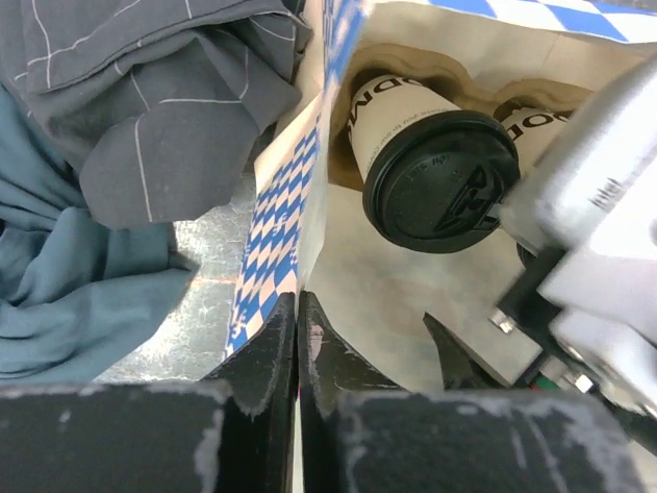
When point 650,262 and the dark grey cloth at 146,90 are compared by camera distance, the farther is the dark grey cloth at 146,90.
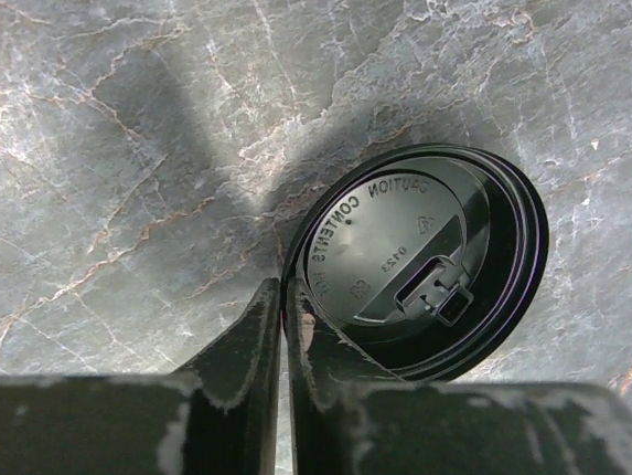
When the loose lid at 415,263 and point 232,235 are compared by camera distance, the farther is the loose lid at 415,263.
